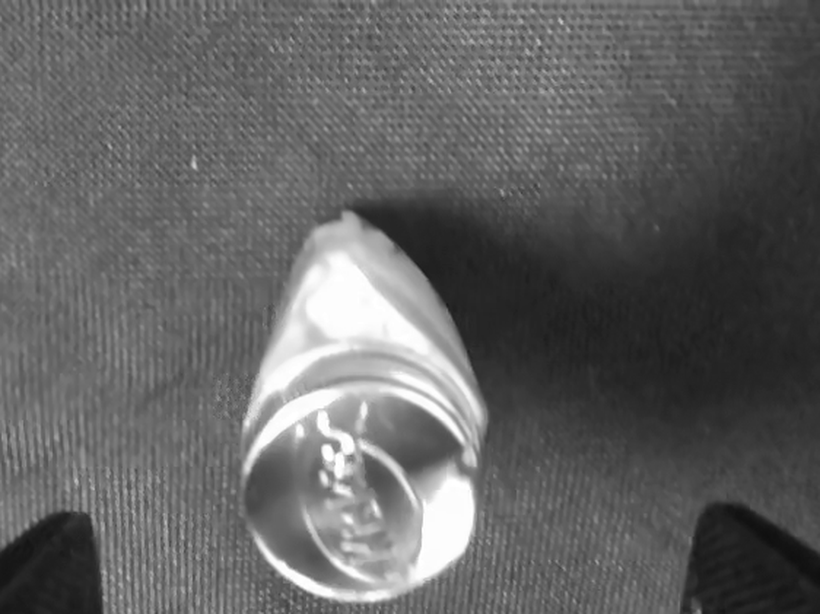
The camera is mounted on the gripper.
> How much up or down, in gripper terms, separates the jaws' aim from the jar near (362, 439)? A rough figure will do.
up: 2 cm
